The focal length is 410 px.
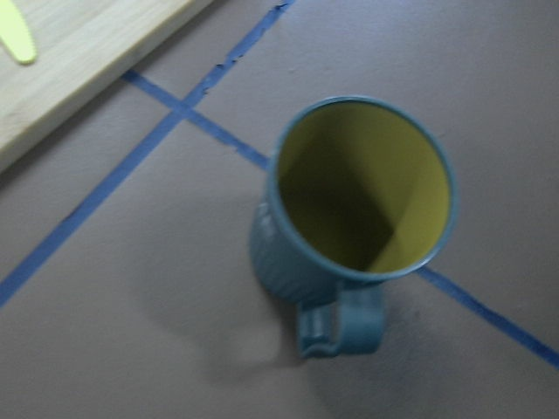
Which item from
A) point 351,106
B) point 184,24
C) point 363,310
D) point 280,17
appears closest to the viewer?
point 363,310

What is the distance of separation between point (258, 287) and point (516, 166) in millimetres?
224

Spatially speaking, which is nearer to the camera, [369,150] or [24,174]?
[369,150]

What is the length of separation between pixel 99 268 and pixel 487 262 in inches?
9.74

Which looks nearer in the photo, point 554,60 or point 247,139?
point 247,139

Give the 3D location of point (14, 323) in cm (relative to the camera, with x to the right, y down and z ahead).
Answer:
(-13.7, 5.8, 20.9)

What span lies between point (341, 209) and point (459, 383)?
0.125m

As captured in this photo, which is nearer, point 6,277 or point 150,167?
point 6,277

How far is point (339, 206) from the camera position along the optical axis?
263 millimetres

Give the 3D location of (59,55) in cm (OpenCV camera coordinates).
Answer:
(-14.0, -10.0, 25.7)

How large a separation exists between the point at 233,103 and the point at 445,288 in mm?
190

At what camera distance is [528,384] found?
24.9 centimetres

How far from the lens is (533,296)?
27.3cm

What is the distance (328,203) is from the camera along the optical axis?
26.5 centimetres

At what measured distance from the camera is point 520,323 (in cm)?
26.3

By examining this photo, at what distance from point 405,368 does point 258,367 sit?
87 millimetres

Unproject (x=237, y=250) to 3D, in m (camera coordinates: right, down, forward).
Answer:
(-0.026, 0.024, 0.246)

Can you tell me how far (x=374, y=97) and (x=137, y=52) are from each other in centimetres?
17.5

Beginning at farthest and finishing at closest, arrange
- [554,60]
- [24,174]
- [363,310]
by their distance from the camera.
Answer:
[554,60] → [24,174] → [363,310]

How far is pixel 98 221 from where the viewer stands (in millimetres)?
237

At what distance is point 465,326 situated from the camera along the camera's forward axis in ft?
0.839

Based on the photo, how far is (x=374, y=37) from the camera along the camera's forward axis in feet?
1.110

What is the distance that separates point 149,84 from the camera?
280 mm
